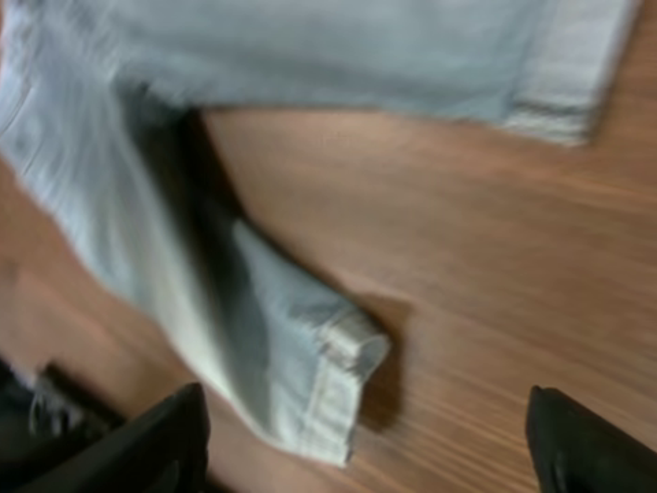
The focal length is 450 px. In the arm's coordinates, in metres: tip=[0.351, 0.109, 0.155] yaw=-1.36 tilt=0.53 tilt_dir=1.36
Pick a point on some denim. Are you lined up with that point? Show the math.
Denim: pixel (112, 63)
Going straight down, the gripper lands at: (525, 250)
Error right in the image ≈ -0.348 m
Error up in the image ≈ 0.123 m
Image right, in the arm's axes = (cos(yaw), sin(yaw)) = (cos(-1.36), sin(-1.36)) = (0.209, -0.978)
Image up, in the arm's axes = (-sin(yaw), cos(yaw)) = (0.978, 0.209)
Move = error right × image right + error up × image up = -0.348 × (0.209, -0.978) + 0.123 × (0.978, 0.209) = (0.048, 0.366) m
New position = tip + move = (0.351, 0.109) + (0.048, 0.366) = (0.399, 0.475) m
Length of the move = √(0.048² + 0.366²) = 0.369 m
Lined up (within 0.02 m)? 0.369 ≥ 0.02, so no
